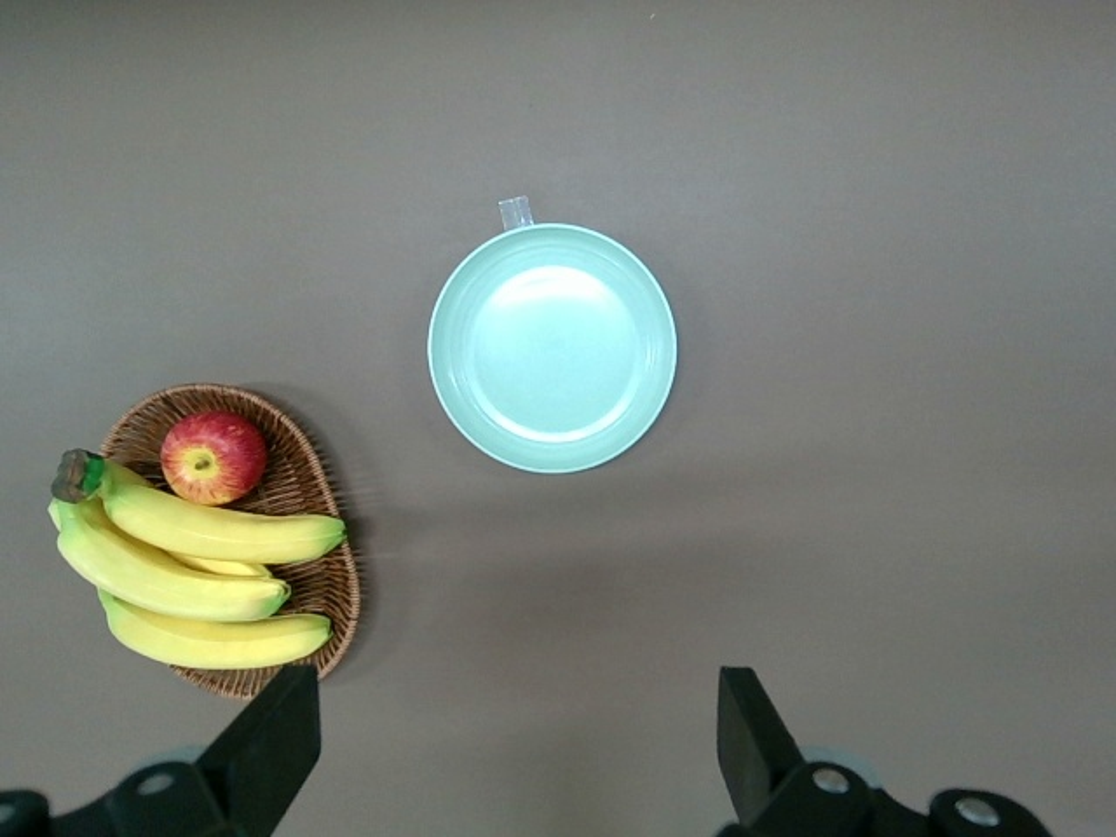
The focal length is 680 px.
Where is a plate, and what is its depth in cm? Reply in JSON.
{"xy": [551, 347], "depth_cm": 55.6}
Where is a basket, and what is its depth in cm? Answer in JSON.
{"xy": [297, 487], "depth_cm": 57.5}
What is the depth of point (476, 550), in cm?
58.9
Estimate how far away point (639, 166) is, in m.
0.54
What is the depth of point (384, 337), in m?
0.57
